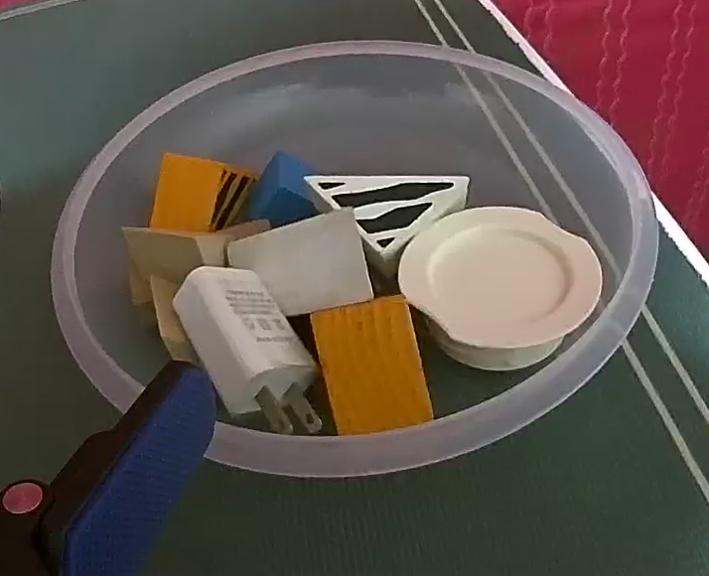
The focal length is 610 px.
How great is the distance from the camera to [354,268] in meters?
0.19

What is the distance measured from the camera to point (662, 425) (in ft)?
0.59

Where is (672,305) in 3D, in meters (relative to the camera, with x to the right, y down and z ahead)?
(0.120, 0.010, 0.212)

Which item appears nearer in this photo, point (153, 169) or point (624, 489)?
point (624, 489)

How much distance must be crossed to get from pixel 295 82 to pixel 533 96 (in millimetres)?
118

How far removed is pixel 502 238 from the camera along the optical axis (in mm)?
209

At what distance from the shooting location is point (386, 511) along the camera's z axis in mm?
175

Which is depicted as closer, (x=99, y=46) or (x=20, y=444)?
(x=20, y=444)

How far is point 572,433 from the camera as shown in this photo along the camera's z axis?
185 mm

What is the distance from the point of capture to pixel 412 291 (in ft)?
0.64

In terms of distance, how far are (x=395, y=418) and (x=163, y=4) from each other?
0.41 meters

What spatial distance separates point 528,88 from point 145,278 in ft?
0.61

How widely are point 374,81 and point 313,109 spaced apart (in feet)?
0.11

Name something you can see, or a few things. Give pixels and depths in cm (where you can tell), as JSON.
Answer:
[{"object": "grey block", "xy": [303, 260], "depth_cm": 19.8}, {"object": "white charger plug", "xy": [243, 325], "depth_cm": 18.1}, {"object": "striped white triangle", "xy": [397, 201], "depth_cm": 20.8}, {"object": "small white plate", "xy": [501, 275], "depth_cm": 19.9}, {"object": "clear plastic bowl", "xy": [566, 111]}, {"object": "blue block", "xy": [283, 186], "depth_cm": 23.9}]

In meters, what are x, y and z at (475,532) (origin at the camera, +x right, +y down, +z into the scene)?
(0.032, 0.073, 0.167)

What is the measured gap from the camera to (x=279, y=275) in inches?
7.98

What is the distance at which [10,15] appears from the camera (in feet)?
1.60

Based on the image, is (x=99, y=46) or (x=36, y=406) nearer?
(x=36, y=406)
